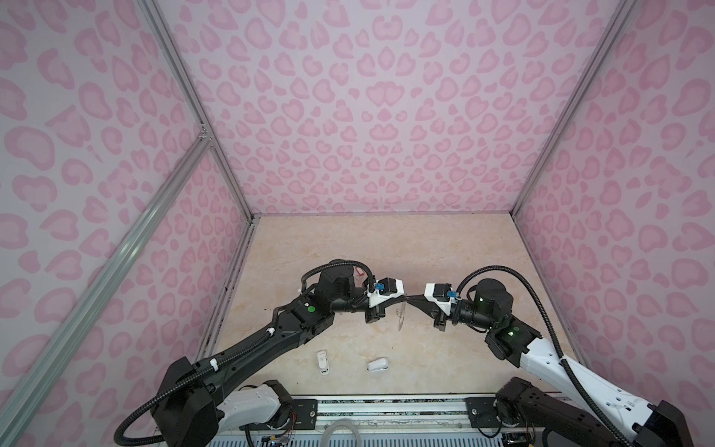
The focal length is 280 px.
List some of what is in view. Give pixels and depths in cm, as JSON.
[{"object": "aluminium diagonal frame bar", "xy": [129, 239], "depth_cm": 63.7}, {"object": "aluminium frame post", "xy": [169, 43], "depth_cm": 74.0}, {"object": "aluminium base rail", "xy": [301, 419], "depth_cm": 73.9}, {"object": "aluminium corner frame post", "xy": [625, 6], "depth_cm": 69.2}]
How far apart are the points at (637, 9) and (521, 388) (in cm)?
96.3
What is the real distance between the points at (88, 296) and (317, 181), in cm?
76.1
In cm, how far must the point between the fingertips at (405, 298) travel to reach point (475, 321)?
16.5
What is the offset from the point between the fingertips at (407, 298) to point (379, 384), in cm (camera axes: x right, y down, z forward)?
-6.5, 26.7, 9.9
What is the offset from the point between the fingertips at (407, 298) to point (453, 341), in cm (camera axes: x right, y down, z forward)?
17.0, 17.3, 17.7
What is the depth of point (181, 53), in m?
0.781
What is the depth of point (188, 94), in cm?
83.3
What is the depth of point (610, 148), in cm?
78.6
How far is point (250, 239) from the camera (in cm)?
117.2
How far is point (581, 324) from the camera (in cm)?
91.2
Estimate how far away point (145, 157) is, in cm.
71.3
